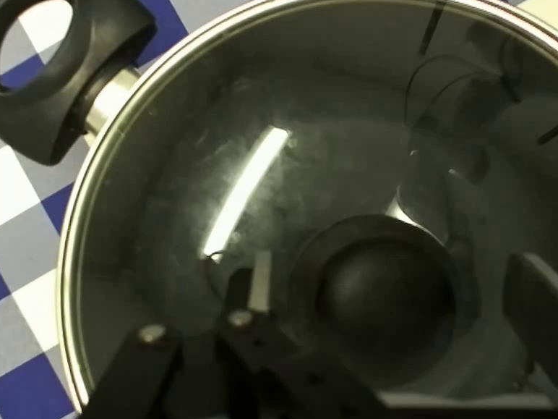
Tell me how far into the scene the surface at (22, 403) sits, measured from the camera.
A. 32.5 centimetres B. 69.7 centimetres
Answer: A. 32.5 centimetres
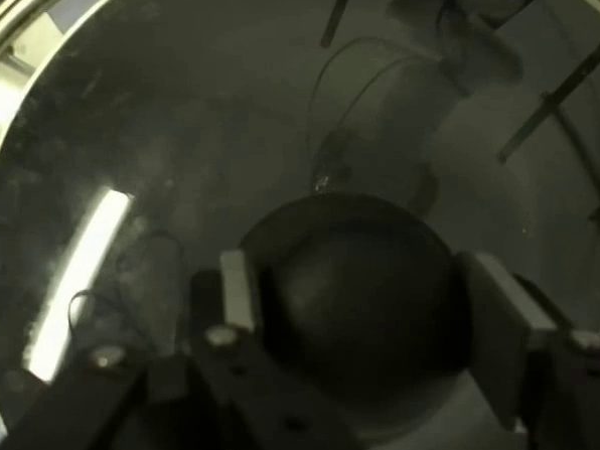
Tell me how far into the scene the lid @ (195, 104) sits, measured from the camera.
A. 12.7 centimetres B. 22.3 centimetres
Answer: B. 22.3 centimetres
